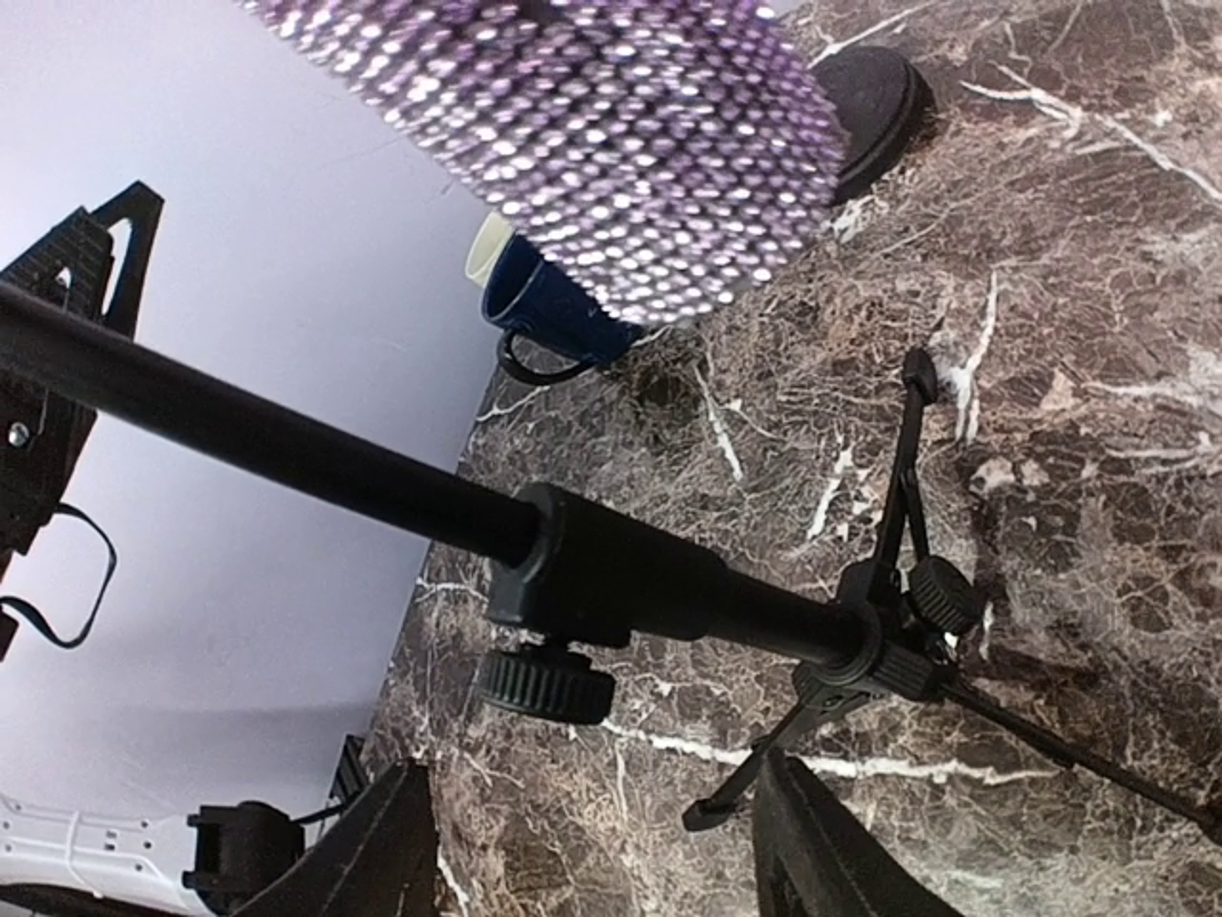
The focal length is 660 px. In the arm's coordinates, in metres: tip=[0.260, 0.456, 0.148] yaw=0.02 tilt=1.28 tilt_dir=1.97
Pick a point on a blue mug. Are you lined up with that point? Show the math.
Blue mug: at (531, 300)
Going straight down, the gripper lands at: (949, 799)
Gap right in the image ≈ -0.129 m
Gap up in the image ≈ 0.289 m
Image right, in the arm's axes = (cos(yaw), sin(yaw)) = (cos(0.02), sin(0.02)) = (1.000, 0.020)
Image up, in the arm's axes = (-sin(yaw), cos(yaw)) = (-0.020, 1.000)
Move = gap right × image right + gap up × image up = -0.129 × (1.000, 0.020) + 0.289 × (-0.020, 1.000) = (-0.135, 0.286) m
New position = tip + move = (0.260, 0.456) + (-0.135, 0.286) = (0.125, 0.742) m
Distance to move = √((-0.135)² + 0.286²) = 0.316 m
Lined up (within 0.02 m)? 0.316 ≥ 0.02, so no
